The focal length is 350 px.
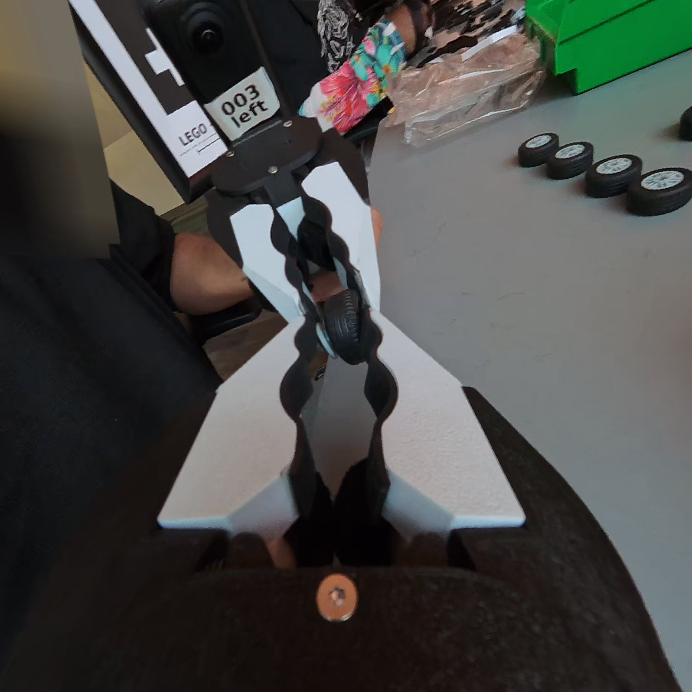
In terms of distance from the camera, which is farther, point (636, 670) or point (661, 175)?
point (661, 175)

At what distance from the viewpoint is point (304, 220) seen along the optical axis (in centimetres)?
21.4

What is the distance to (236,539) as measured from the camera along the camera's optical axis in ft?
0.193

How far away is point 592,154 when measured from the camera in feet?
0.867

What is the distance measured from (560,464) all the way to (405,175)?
365mm

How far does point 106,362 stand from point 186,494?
250mm

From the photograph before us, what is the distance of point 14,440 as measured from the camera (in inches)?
7.80

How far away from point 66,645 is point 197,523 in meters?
0.021

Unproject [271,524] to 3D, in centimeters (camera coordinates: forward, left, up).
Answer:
(6.8, 1.5, -3.6)

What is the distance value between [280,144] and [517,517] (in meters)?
0.225

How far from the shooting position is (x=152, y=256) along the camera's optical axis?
38.8 centimetres

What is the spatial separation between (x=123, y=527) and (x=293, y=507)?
3.1 cm

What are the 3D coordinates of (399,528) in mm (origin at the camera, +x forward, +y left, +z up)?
(75, -11, -40)

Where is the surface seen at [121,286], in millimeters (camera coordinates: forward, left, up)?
(301, 194, 51)

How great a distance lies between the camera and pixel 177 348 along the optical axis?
1.071 feet

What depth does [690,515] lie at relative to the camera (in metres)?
0.118

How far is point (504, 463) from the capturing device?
7.4cm

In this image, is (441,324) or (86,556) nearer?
(86,556)

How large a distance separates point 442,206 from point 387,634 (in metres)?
0.343

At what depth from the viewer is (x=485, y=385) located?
186mm
